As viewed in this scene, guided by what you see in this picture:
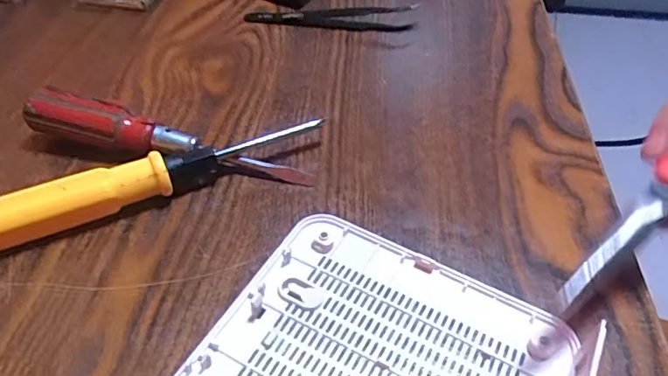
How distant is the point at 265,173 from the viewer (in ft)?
0.834

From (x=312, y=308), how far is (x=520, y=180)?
0.412 ft

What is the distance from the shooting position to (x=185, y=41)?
13.03 inches

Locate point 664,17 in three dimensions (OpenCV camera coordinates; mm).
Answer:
(1058, -548, 1715)

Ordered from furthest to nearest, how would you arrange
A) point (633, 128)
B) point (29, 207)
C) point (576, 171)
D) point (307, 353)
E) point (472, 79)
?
1. point (633, 128)
2. point (472, 79)
3. point (576, 171)
4. point (29, 207)
5. point (307, 353)

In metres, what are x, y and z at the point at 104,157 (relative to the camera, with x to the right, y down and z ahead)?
(-0.111, -0.015, 0.258)

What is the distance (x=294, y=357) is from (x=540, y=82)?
22.4 centimetres

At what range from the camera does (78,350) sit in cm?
19.3

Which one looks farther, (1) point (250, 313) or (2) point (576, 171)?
(2) point (576, 171)

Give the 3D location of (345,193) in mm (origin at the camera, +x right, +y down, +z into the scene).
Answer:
(6, 3, 251)

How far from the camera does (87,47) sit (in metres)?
0.325

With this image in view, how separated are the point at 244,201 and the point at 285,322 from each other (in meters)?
0.068

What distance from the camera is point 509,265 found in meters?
0.226

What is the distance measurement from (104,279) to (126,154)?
0.068 m

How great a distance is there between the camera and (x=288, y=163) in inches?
10.32

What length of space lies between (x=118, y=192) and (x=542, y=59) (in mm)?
260

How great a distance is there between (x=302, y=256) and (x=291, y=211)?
3.0 cm

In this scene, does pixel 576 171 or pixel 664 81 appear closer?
pixel 576 171

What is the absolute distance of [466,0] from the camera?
386mm

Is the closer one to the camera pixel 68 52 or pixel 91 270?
pixel 91 270

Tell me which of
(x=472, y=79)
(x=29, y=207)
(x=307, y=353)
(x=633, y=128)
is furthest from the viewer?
(x=633, y=128)

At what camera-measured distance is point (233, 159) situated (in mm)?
253

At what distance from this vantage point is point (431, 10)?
1.220 feet
